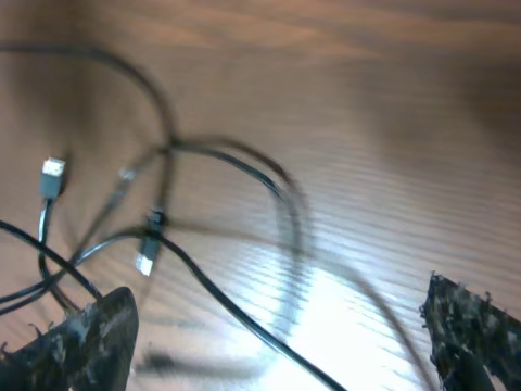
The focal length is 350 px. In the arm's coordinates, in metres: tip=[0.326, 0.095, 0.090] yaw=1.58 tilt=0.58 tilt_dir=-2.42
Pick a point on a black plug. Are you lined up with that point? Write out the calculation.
Black plug: pixel (150, 244)
Where the gripper would land: (346, 260)
Gap right in the image ≈ -0.136 m
Gap up in the image ≈ -0.001 m
Image right, in the arm's axes = (cos(yaw), sin(yaw)) = (cos(1.58), sin(1.58)) = (-0.009, 1.000)
Image up, in the arm's axes = (-sin(yaw), cos(yaw)) = (-1.000, -0.009)
Move = gap right × image right + gap up × image up = -0.136 × (-0.009, 1.000) + (-0.001) × (-1.000, -0.009) = (0.002, -0.136) m
New position = tip + move = (0.326, 0.095) + (0.002, -0.136) = (0.328, -0.041) m
Distance to move = √(0.002² + (-0.136)²) = 0.136 m
Lined up (within 0.02 m)? 0.136 ≥ 0.02, so no
